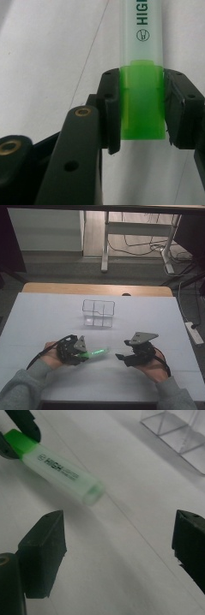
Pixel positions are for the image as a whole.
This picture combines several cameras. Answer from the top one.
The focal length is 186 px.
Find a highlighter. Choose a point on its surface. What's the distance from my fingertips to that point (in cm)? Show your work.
Where the fingertips would meet: pixel (137, 94), depth ≈ 10.8 cm
Highlighter: pixel (141, 85), depth ≈ 9.2 cm
Ahead = object depth - fingertip depth = 9.2 - 10.8 = -1.6 cm
Right of the fingertips ≈ 0.1 cm
Down from the fingertips ≈ -0.4 cm
Distance = √(ahead² + right² + down²) = √((-1.6)² + 0.1² + (-0.4)²) = 1.7 cm
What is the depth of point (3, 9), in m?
0.165
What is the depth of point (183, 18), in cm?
14.4
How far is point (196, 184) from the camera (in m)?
0.125
